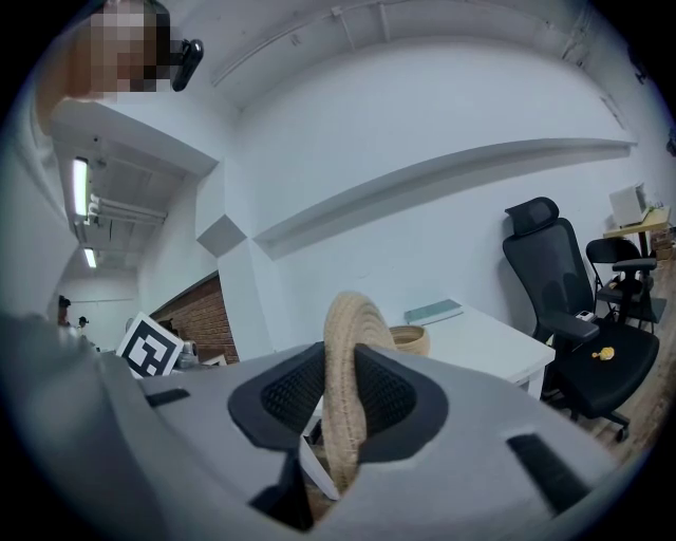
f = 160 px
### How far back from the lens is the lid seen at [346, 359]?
100 mm

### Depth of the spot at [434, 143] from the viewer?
638 mm

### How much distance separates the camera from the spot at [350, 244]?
929 mm

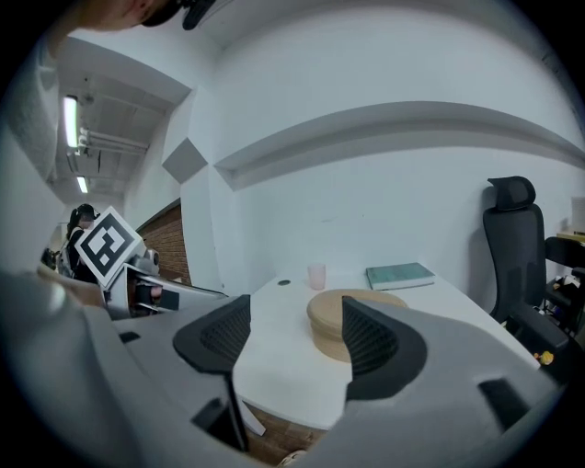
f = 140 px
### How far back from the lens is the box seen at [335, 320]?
231 mm

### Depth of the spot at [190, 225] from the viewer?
837 mm

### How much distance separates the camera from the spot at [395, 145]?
506 mm

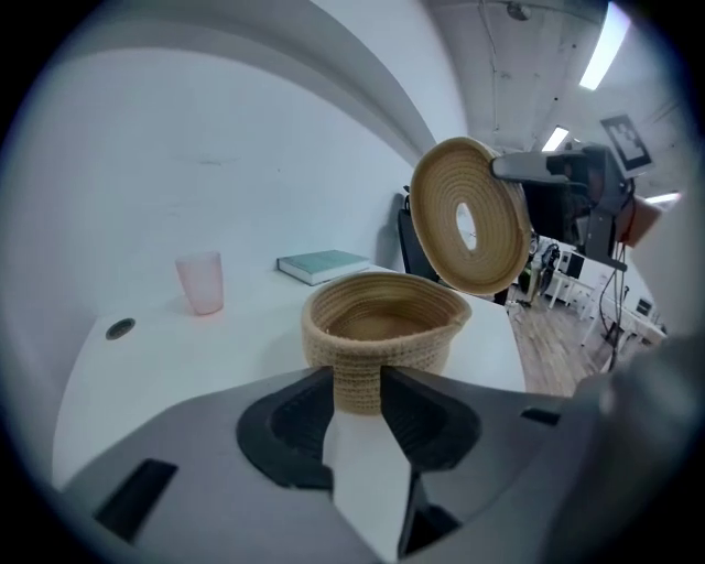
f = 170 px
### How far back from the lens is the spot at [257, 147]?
314 mm

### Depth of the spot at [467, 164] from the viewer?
157 mm

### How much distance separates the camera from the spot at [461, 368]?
189 mm

